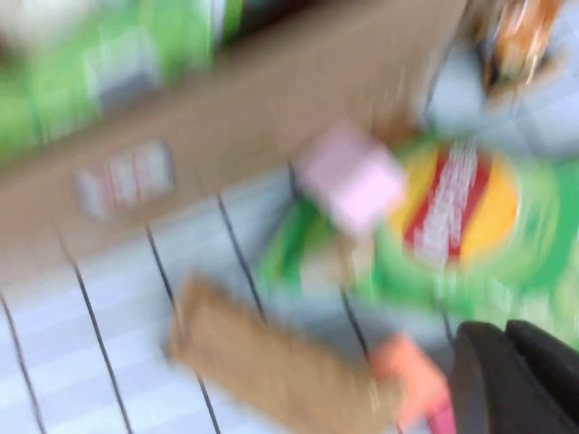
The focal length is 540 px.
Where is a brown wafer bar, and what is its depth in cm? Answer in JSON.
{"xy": [317, 393], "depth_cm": 28.7}
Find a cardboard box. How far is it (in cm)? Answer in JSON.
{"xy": [360, 61], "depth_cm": 22.8}
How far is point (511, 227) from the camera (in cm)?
29.7
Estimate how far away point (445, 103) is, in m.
0.351
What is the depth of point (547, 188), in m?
0.303
